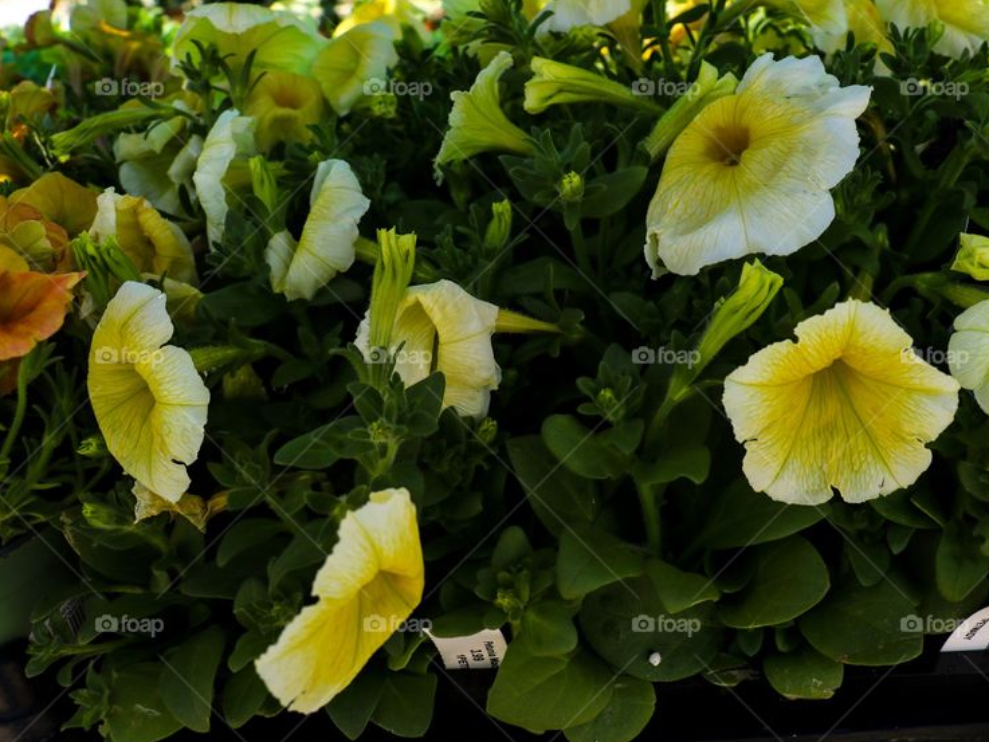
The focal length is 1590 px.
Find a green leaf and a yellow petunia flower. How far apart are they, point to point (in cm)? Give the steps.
Green leaf: pixel (650, 632), depth: about 51.9 cm
Yellow petunia flower: pixel (838, 408), depth: about 48.7 cm
Gap in the image plane: about 9.3 cm
Depth gap = 51.9 - 48.7 = 3.2 cm
Straight-line distance = sqrt(gap in the image plane^2 + depth gap^2) = sqrt(9.3^2 + 3.2^2) = 9.8 cm
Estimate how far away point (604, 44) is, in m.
0.617
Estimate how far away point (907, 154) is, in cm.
57.1
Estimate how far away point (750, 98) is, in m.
0.499
